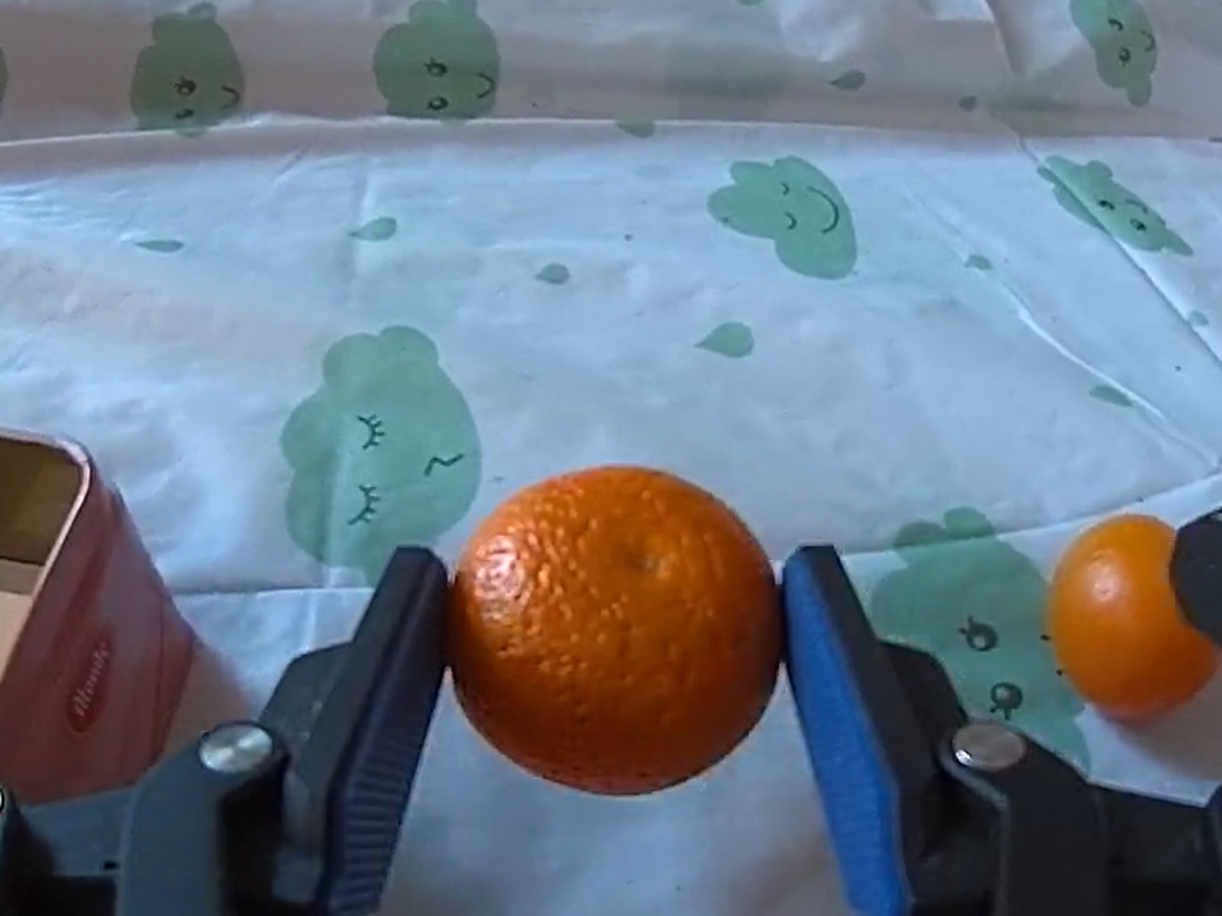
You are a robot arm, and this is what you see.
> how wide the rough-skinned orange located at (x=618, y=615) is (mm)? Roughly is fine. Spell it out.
forty-one millimetres
